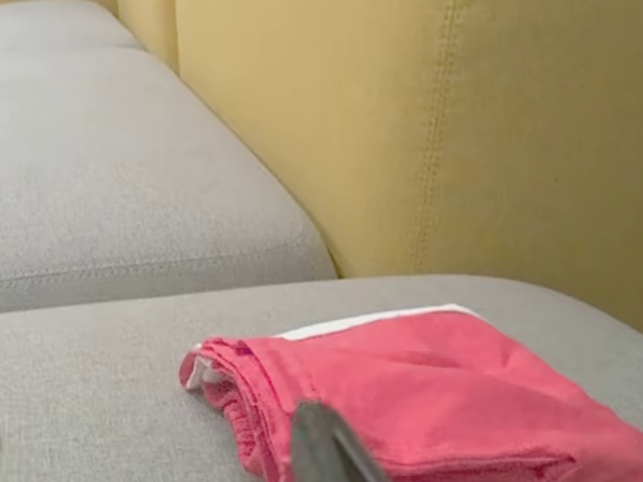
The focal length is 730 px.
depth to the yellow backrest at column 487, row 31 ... 57.2cm
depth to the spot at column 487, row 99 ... 58.9cm
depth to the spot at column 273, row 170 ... 87.9cm
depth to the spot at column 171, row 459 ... 29.2cm
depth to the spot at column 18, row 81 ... 110.9cm
